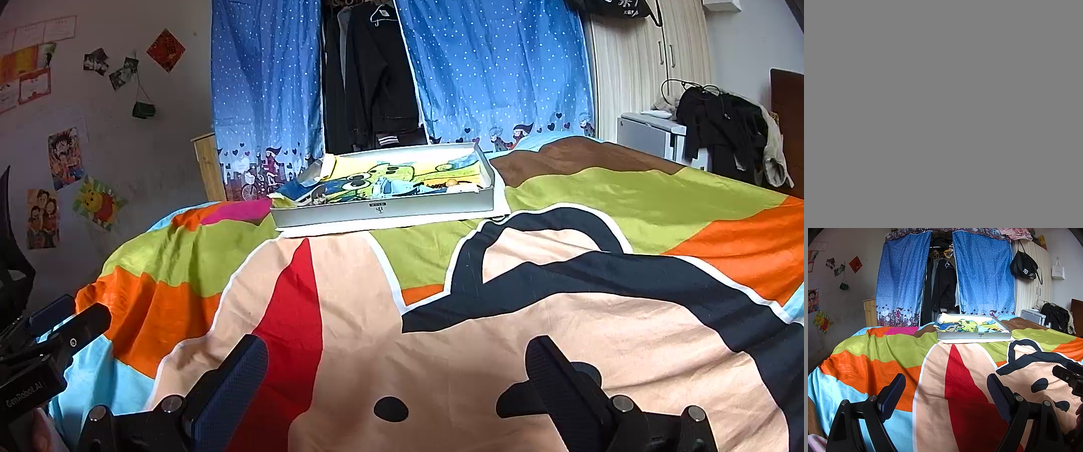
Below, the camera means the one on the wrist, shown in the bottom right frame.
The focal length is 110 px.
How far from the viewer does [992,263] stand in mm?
937

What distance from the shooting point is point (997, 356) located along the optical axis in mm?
396

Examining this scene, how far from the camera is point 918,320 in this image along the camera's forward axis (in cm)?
120.9

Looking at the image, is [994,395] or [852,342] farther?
[852,342]

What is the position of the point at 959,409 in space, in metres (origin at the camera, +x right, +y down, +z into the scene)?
(0.032, 0.157, 0.219)

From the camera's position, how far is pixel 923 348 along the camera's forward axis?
16.40 inches

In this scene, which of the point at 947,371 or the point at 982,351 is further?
the point at 982,351

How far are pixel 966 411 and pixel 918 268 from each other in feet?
4.070

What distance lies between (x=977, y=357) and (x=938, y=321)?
0.283m

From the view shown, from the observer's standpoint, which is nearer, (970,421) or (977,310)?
(970,421)

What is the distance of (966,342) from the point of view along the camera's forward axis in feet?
1.454

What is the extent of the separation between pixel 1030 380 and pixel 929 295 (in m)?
1.128

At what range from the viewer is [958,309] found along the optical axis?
1.337 meters

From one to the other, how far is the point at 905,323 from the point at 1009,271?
1.340 metres

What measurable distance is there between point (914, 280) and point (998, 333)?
3.290 feet

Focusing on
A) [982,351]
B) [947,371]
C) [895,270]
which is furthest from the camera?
[895,270]

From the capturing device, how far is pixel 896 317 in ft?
3.942

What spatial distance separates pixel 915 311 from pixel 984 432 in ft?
3.855

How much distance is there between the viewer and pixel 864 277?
5.679 ft

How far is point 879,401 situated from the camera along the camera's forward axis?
2.52 inches

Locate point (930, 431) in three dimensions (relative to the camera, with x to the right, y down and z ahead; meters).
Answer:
(-0.029, 0.179, 0.166)

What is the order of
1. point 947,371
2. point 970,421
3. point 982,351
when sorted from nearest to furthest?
point 970,421 → point 947,371 → point 982,351

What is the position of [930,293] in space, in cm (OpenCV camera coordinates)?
(-16.2, -49.6, 110.6)
